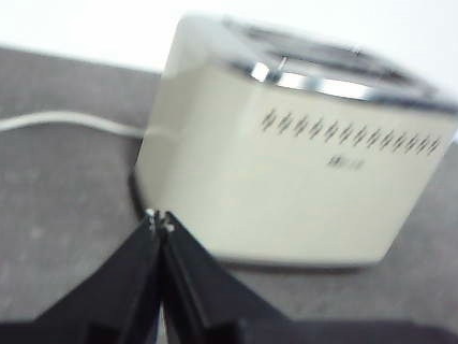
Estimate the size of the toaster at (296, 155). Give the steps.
True span ≈ 24.3 cm
Edges: (152, 111), (420, 193)
Span in the image = √((420 − 152)² + (193 − 111)²) = 280 px
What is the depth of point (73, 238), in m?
0.410
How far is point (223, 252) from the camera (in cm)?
39.9
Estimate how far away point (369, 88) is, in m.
0.358
